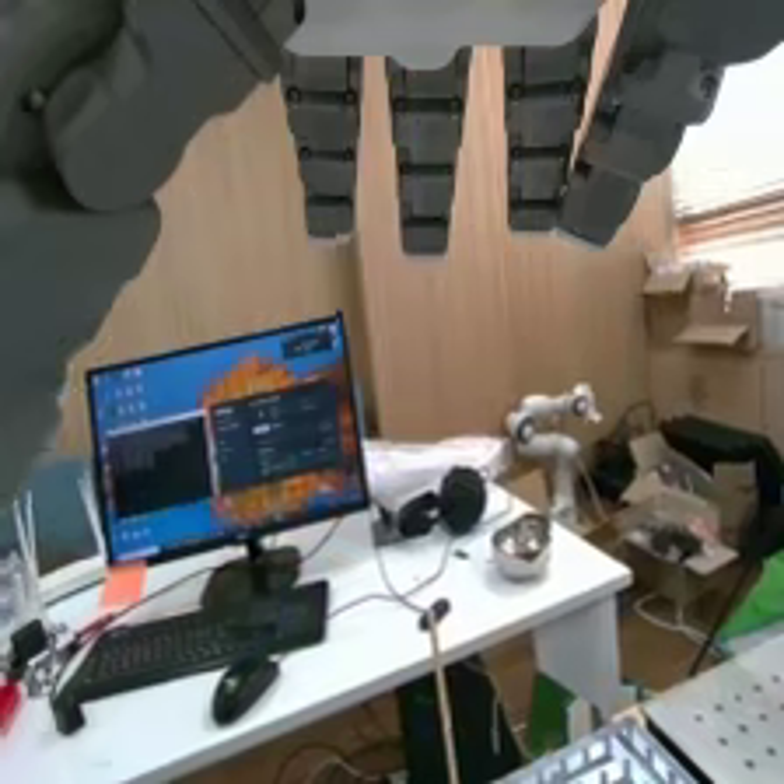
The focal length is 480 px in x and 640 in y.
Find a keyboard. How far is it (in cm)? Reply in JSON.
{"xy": [120, 659], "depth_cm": 83.9}
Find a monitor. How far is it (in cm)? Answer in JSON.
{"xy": [239, 439], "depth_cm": 102.1}
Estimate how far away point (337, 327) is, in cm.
105.3
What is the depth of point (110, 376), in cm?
99.9
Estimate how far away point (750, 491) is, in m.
2.065
